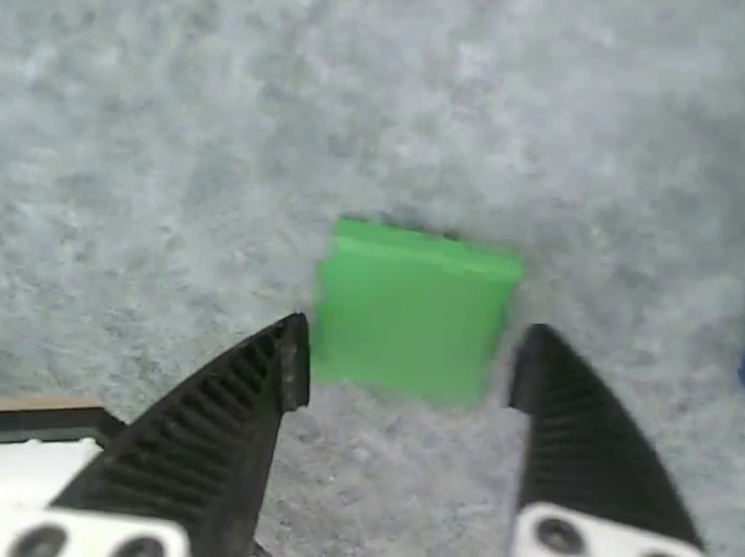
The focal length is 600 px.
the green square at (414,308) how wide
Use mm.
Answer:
Approx. 37 mm.
